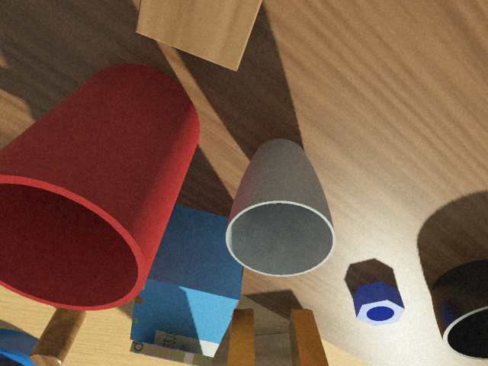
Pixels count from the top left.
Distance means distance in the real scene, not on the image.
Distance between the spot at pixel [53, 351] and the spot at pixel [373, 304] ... 10.6 inches
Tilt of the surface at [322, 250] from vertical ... 1°
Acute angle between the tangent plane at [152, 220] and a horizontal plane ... 90°
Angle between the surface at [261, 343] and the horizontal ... 90°
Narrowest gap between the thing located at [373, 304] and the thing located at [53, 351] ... 9.9 inches
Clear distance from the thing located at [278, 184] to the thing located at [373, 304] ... 4.5 inches
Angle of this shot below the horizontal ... 52°
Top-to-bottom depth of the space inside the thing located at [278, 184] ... 2.5 inches
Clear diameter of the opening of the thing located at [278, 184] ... 1.8 inches
